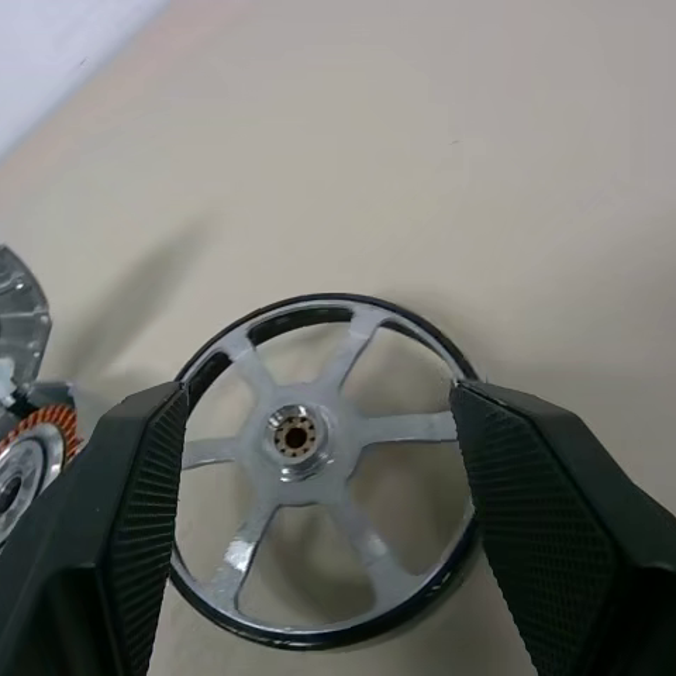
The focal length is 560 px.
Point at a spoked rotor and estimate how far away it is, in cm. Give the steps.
Position in the image: (299, 444)
Edge pixels: (322, 648), (325, 295)
Apparent size = √((325 − 322)² + (648 − 295)²) = 353 px
Physical size ≈ 8.0 cm
Distance = focal length × physical size ÷ apparent size = 560 × 8.0 ÷ 353 = 12.7 cm
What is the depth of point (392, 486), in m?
0.129
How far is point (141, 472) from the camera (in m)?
0.071
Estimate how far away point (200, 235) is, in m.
0.265
